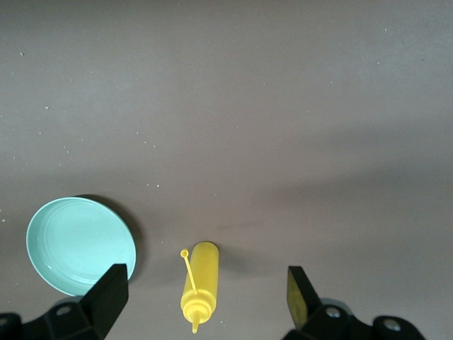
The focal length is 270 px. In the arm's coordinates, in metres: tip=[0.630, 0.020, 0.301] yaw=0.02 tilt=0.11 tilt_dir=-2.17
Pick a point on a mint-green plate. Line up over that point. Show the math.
Mint-green plate: pixel (78, 237)
Spot straight below the gripper: (231, 170)
Offset right in the image ≈ -0.283 m
Offset up in the image ≈ -0.125 m
Image right, in the arm's axes = (cos(yaw), sin(yaw)) = (cos(0.02), sin(0.02)) = (1.000, 0.020)
Image up, in the arm's axes = (-sin(yaw), cos(yaw)) = (-0.020, 1.000)
Move = offset right × image right + offset up × image up = -0.283 × (1.000, 0.020) + (-0.125) × (-0.020, 1.000) = (-0.280, -0.131) m
Target = tip + move = (0.630, 0.020) + (-0.280, -0.131) = (0.350, -0.111) m
Distance to move = √((-0.280)² + (-0.131)²) = 0.309 m
Lined up before moving (within 0.02 m)? 0.309 ≥ 0.02, so no
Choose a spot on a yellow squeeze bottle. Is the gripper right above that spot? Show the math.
Yellow squeeze bottle: pixel (199, 300)
Spot straight below the gripper: (231, 170)
Offset right in the image ≈ -0.037 m
Offset up in the image ≈ -0.143 m
Image right, in the arm's axes = (cos(yaw), sin(yaw)) = (cos(0.02), sin(0.02)) = (1.000, 0.020)
Image up, in the arm's axes = (-sin(yaw), cos(yaw)) = (-0.020, 1.000)
Move = offset right × image right + offset up × image up = -0.037 × (1.000, 0.020) + (-0.143) × (-0.020, 1.000) = (-0.034, -0.144) m
Target = tip + move = (0.630, 0.020) + (-0.034, -0.144) = (0.596, -0.124) m
Distance to move = √((-0.034)² + (-0.144)²) = 0.148 m
Lined up (within 0.02 m)? 0.148 ≥ 0.02, so no
